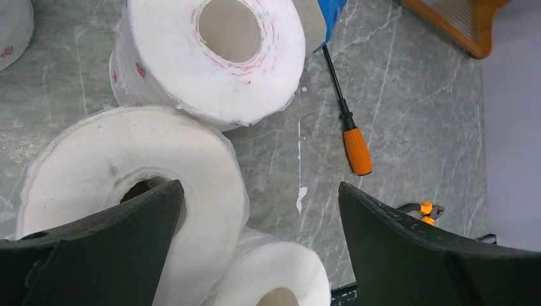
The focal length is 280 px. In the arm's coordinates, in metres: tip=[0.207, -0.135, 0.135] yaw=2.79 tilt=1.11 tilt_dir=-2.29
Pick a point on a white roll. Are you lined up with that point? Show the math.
White roll: pixel (127, 153)
Where the gripper would land, going straight down: (235, 186)
Error right in the image ≈ -0.061 m
Error up in the image ≈ 0.015 m
Image right, in the arm's axes = (cos(yaw), sin(yaw)) = (cos(2.79), sin(2.79)) = (-0.939, 0.344)
Image up, in the arm's axes = (-sin(yaw), cos(yaw)) = (-0.344, -0.939)
Move = error right · image right + error up · image up = -0.061 · (-0.939, 0.344) + 0.015 · (-0.344, -0.939) = (0.052, -0.035) m
Goal = tip + move = (0.207, -0.135) + (0.052, -0.035) = (0.259, -0.170) m
Length of the move = √(0.052² + (-0.035)²) = 0.063 m
Lined up (within 0.02 m)? 0.063 ≥ 0.02, so no
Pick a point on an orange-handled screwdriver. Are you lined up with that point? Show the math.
Orange-handled screwdriver: pixel (357, 150)
Where the gripper would land, going straight down: (235, 186)
Error right in the image ≈ 0.220 m
Error up in the image ≈ 0.047 m
Image right, in the arm's axes = (cos(yaw), sin(yaw)) = (cos(2.79), sin(2.79)) = (-0.939, 0.344)
Image up, in the arm's axes = (-sin(yaw), cos(yaw)) = (-0.344, -0.939)
Move = error right · image right + error up · image up = 0.220 · (-0.939, 0.344) + 0.047 · (-0.344, -0.939) = (-0.223, 0.032) m
Goal = tip + move = (0.207, -0.135) + (-0.223, 0.032) = (-0.016, -0.103) m
Length of the move = √((-0.223)² + 0.032²) = 0.225 m
Lined up (within 0.02 m)? 0.225 ≥ 0.02, so no
